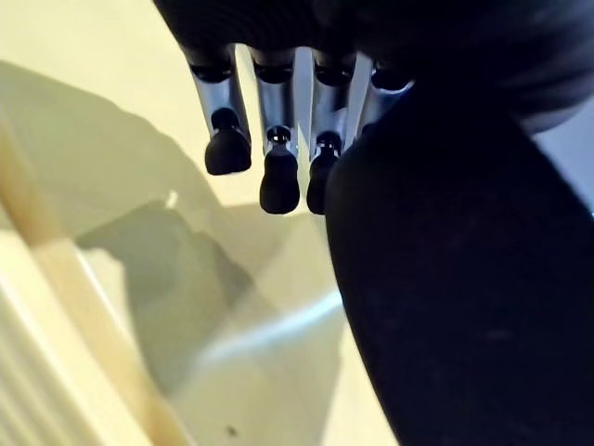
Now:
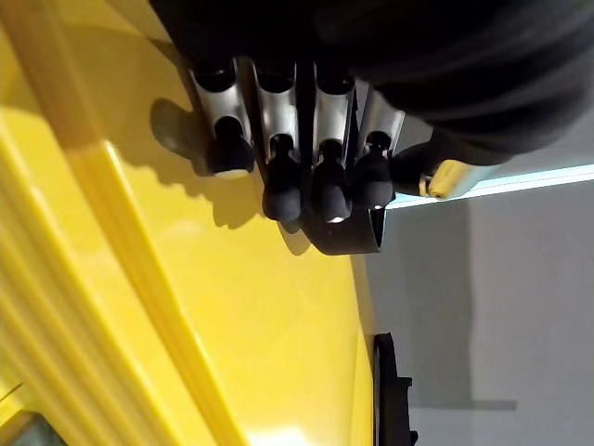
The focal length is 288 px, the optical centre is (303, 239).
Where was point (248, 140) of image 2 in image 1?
on the gripper
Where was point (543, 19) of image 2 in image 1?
on the gripper
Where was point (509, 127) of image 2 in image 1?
on the gripper
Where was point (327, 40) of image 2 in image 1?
on the gripper
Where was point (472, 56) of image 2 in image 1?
on the gripper
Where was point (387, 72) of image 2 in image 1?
on the gripper
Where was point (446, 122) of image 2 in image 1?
on the gripper
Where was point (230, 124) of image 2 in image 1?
on the gripper
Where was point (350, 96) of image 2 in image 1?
on the gripper
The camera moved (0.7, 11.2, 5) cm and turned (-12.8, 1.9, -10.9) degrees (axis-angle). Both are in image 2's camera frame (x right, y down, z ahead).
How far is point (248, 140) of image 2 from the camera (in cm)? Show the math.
Same point in image 1: it moves with the camera, so can't triangulate
Depth by eye ≈ 8.4 cm
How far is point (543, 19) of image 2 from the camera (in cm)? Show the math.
Same point in image 1: it moves with the camera, so can't triangulate
Depth by eye ≈ 3.2 cm
